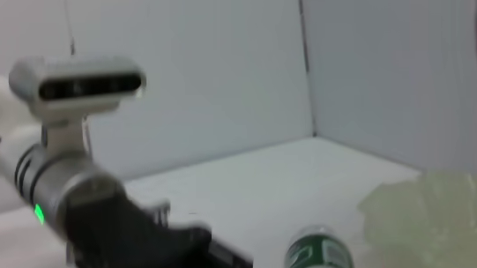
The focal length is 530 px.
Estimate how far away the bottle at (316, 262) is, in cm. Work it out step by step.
Actual span ≈ 5.4 cm
Edges: (285, 262), (352, 262)
Span in pixels = 352 - 285 = 67 px
Depth = focal length * actual span / span in pixels = 530 * 5.4 / 67 = 42.7 cm
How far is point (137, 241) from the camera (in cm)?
37.5
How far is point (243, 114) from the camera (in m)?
0.960
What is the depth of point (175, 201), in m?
0.757
